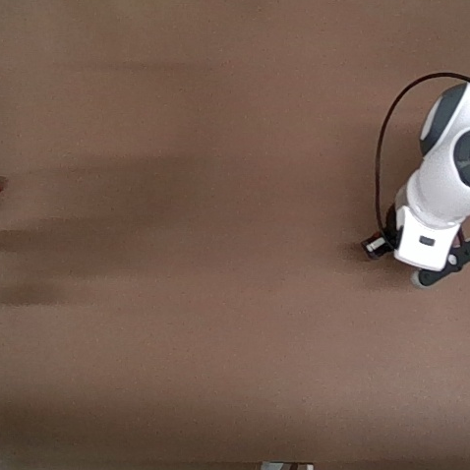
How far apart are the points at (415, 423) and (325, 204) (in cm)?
37.8
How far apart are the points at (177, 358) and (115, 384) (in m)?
0.103
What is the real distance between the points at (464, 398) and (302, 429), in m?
0.256
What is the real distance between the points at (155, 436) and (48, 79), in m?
0.659
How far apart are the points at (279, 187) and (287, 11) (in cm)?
34.8
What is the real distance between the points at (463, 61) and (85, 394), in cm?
86.6
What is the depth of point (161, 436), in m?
0.978
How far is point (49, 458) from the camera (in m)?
0.974
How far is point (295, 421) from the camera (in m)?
0.989
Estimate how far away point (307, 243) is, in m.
1.078
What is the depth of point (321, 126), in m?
1.146
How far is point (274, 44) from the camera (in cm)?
120.0
